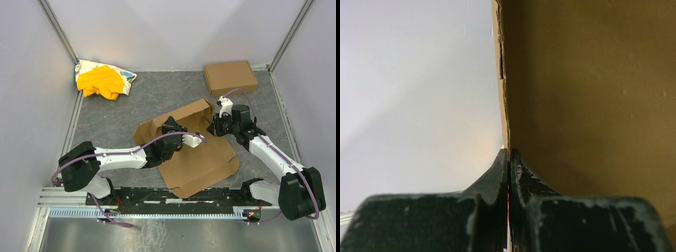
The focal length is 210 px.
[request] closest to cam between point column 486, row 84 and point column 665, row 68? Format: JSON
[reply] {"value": "point column 665, row 68"}
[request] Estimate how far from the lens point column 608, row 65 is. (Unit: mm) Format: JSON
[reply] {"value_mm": 170}
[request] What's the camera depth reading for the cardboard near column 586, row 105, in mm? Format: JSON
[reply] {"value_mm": 174}
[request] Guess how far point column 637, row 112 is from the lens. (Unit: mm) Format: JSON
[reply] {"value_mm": 183}
